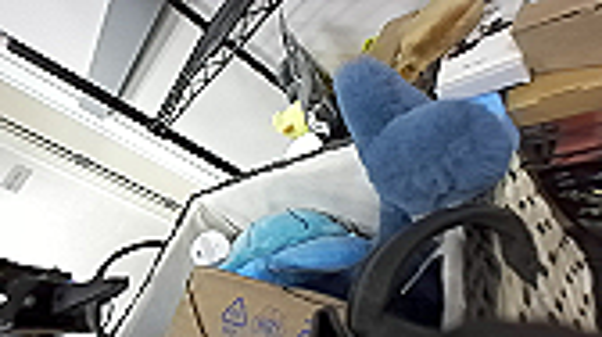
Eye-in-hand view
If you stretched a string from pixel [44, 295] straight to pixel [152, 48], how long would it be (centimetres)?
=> 75.4
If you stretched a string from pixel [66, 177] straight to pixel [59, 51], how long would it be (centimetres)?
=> 161.6
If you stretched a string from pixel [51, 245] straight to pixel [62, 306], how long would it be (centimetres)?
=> 240.6
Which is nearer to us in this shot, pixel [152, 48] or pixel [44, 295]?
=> pixel [44, 295]
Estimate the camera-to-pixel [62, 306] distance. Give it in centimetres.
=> 32.0
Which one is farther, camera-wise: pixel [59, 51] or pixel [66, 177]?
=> pixel [66, 177]
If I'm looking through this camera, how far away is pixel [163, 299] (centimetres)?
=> 35.8
